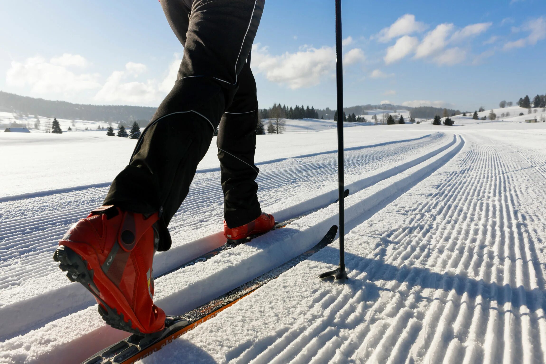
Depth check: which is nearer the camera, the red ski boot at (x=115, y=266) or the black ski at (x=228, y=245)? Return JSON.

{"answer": "red ski boot"}

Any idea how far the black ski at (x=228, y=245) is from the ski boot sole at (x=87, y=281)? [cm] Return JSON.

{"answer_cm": 69.0}

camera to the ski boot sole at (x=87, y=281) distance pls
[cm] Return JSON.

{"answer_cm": 73.9}

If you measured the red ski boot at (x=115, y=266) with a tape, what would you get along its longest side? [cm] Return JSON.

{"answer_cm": 28.5}

